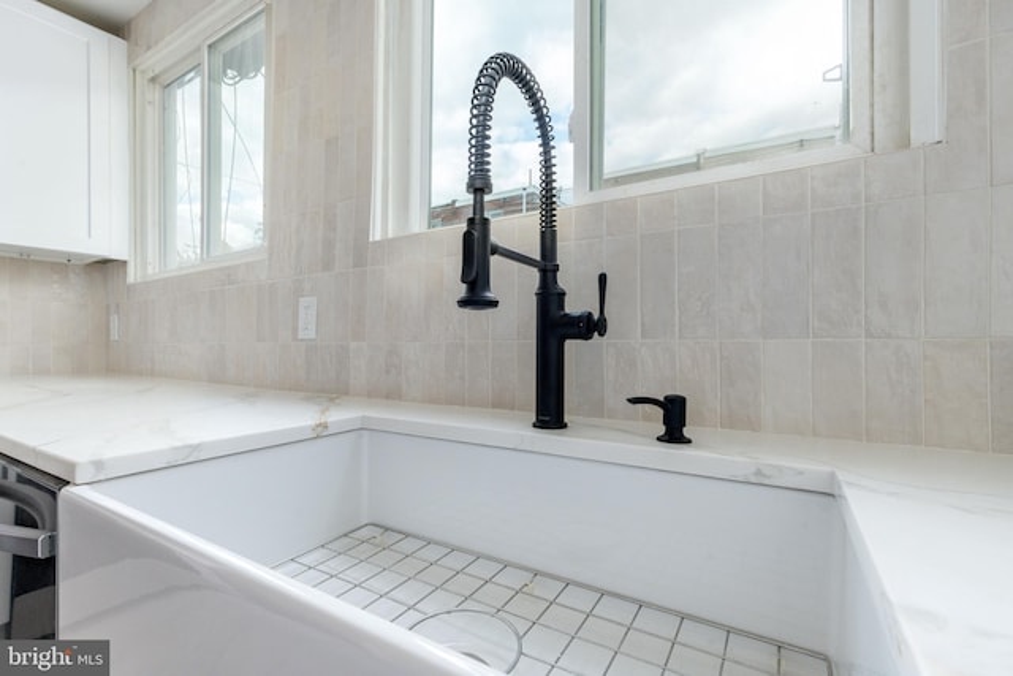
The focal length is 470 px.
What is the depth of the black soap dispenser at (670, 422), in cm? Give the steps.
Edges: (626, 400), (686, 400)
True size: about 8.7 cm
Apparent size = 686 - 626 = 60 px
Distance = focal length * true size / apparent size = 470 * 8.7 / 60 = 68.1 cm
